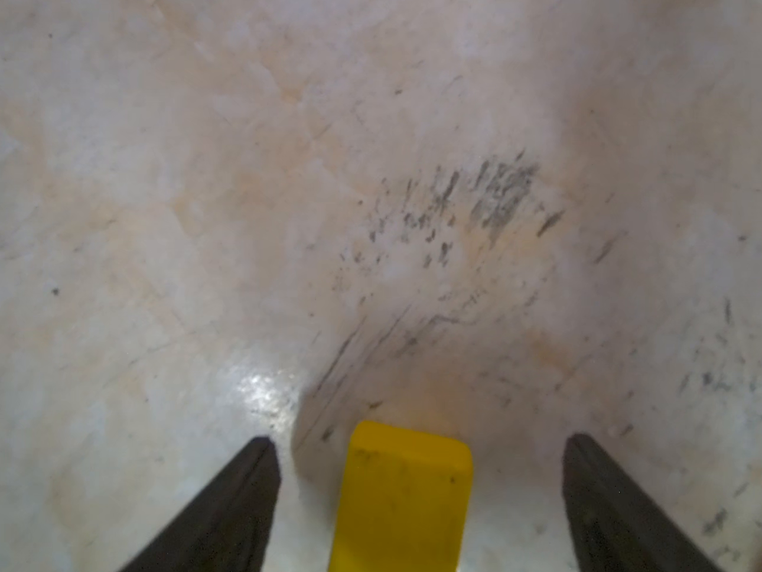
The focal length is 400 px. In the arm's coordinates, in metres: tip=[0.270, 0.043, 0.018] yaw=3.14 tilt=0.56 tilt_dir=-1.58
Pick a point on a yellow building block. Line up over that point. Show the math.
Yellow building block: at (409, 473)
Spot straight below the gripper: (417, 456)
Error right in the picture: about -0.002 m
Error up in the picture: about -0.002 m
Picture right, in the arm's axes = (cos(yaw), sin(yaw)) = (cos(3.14), sin(3.14)) = (-1.000, 0.002)
Picture up, in the arm's axes = (-sin(yaw), cos(yaw)) = (-0.002, -1.000)
Move = error right * picture right + error up * picture up = -0.002 * (-1.000, 0.002) + (-0.002) * (-0.002, -1.000) = (0.002, 0.002) m
Goal = tip + move = (0.270, 0.043) + (0.002, 0.002) = (0.272, 0.045) m
Distance to move = sqrt(0.002^2 + 0.002^2) = 0.003 m
Lined up already (within 0.02 m)? 0.003 < 0.02, so yes
